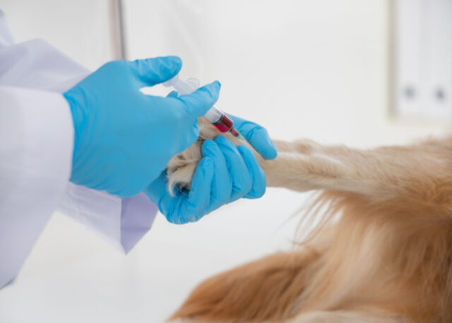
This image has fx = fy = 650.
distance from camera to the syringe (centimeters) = 69.5
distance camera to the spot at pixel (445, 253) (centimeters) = 84.1
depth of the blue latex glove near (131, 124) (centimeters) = 62.7
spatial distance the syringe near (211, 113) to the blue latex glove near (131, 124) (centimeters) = 10.2
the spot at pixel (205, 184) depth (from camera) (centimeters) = 67.5
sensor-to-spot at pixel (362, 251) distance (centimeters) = 88.2
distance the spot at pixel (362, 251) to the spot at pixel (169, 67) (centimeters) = 38.6
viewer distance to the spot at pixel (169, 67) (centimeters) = 68.1
